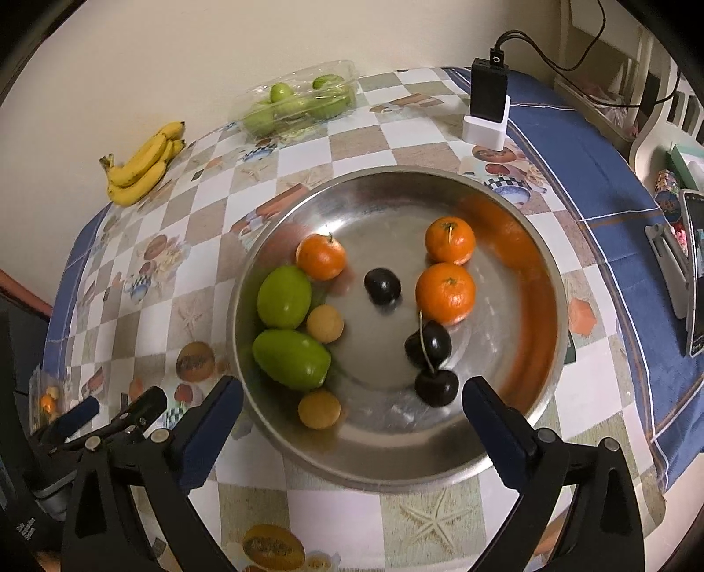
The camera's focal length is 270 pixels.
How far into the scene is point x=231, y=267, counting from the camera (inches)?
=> 9.7 in or so.
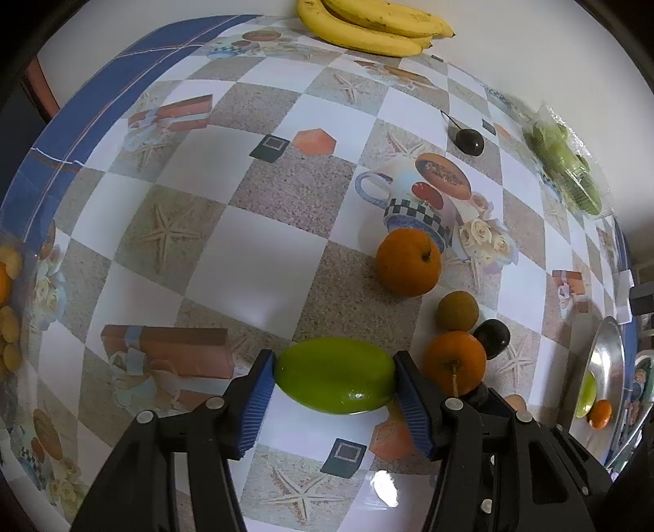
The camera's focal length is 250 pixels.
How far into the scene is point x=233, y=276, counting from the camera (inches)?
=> 5.2 in or so.
